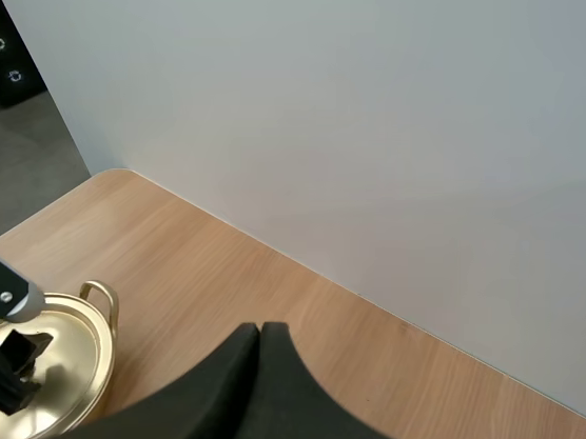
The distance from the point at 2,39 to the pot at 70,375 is 212.8 centimeters.
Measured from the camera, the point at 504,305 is 42.0 centimeters away.
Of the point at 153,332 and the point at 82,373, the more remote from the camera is the point at 153,332.
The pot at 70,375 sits 40.4 centimeters from the camera.
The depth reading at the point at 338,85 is 36.8 centimeters.
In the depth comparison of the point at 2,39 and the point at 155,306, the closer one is the point at 155,306.
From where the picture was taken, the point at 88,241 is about 60.6 centimeters away.
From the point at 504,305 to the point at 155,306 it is 42.0 centimeters.
